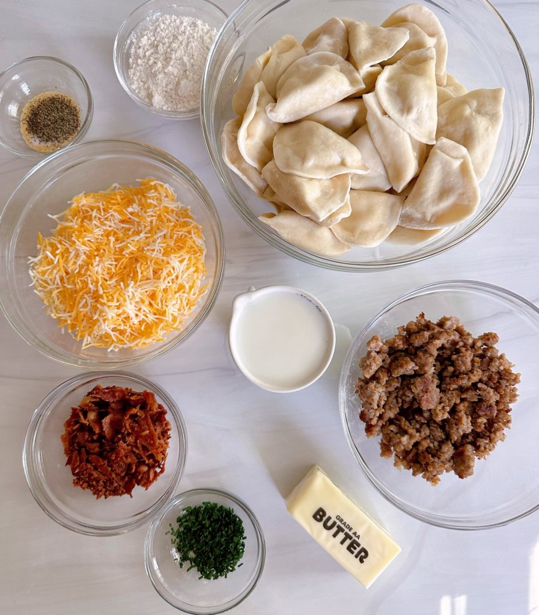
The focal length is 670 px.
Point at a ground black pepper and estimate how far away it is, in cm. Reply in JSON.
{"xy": [50, 121], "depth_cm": 45.6}
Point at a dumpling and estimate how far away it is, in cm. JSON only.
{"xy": [393, 145], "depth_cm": 38.0}
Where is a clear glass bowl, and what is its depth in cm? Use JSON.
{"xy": [60, 476], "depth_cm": 47.2}
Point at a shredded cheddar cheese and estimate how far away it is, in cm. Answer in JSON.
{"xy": [122, 266], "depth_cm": 41.5}
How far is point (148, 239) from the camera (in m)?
0.416
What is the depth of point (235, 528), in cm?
45.3
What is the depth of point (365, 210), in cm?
38.8
